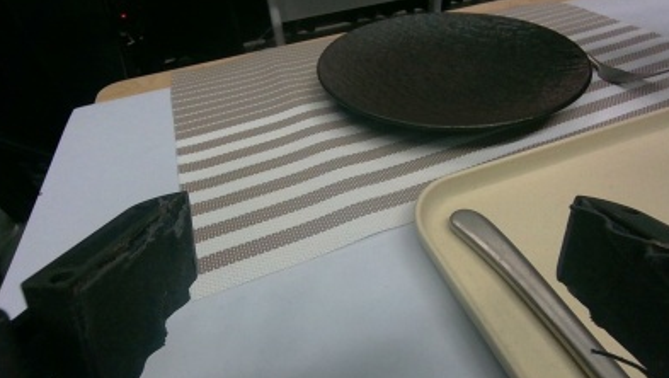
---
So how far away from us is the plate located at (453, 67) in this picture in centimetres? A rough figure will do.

~31 cm

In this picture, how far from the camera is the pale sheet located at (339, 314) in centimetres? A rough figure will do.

~17 cm

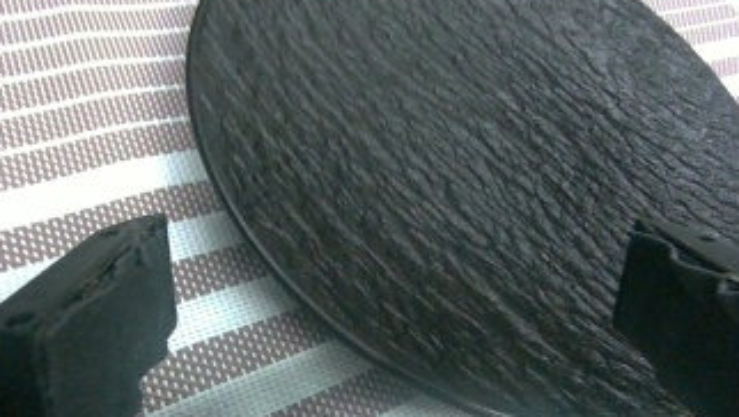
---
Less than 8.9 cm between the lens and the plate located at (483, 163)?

no

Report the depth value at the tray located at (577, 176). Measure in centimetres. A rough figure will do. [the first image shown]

~21 cm

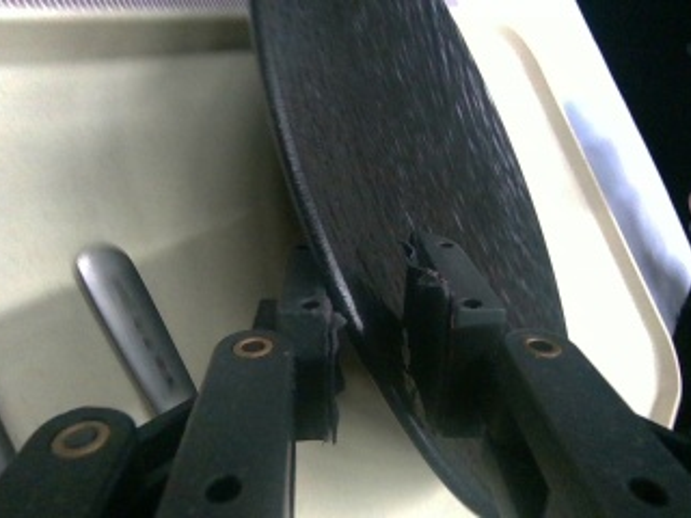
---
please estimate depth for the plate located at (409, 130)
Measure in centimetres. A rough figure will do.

~18 cm

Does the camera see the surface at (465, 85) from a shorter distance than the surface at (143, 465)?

no

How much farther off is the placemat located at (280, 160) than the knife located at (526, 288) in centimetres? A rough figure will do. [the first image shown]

~9 cm

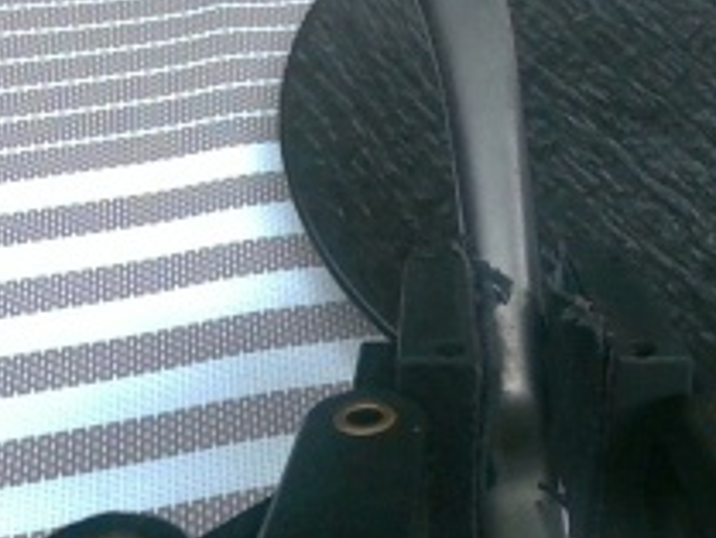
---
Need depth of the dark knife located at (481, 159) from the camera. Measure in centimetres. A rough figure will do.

~11 cm

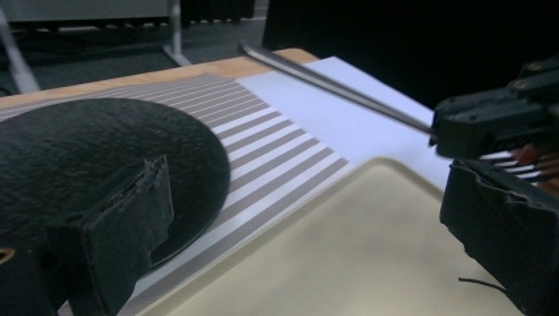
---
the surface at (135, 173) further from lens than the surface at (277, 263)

no

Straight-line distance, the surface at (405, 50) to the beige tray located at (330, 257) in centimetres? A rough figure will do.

~91 cm

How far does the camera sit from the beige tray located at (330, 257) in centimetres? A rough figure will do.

~24 cm

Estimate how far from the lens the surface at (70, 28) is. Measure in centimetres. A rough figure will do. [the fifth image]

~171 cm

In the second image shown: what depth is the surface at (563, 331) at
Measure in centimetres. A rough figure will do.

~14 cm

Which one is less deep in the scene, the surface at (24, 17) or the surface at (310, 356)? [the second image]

the surface at (310, 356)

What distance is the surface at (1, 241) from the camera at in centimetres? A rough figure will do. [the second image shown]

~12 cm

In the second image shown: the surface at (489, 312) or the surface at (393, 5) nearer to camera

the surface at (489, 312)

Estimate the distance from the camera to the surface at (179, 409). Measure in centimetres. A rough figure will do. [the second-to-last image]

~18 cm

